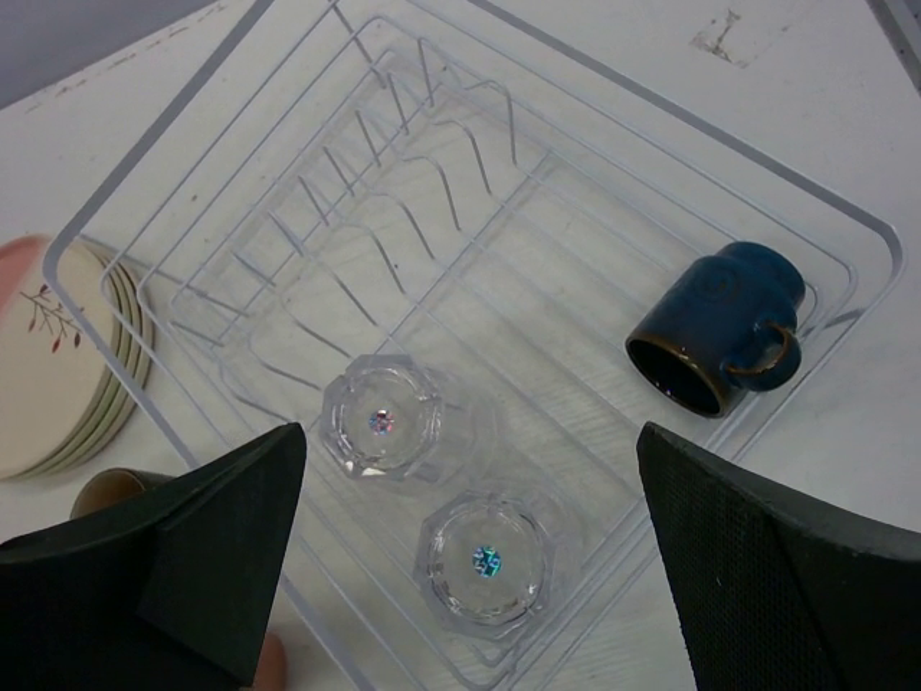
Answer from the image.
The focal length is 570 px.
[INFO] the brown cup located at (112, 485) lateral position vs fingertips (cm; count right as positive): -23.8
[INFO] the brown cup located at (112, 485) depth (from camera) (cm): 37.3
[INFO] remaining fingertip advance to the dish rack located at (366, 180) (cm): 31.2
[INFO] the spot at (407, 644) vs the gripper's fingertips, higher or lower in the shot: lower
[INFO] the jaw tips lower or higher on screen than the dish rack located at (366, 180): lower
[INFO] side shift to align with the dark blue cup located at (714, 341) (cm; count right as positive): 11.7
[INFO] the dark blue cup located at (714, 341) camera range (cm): 26.9
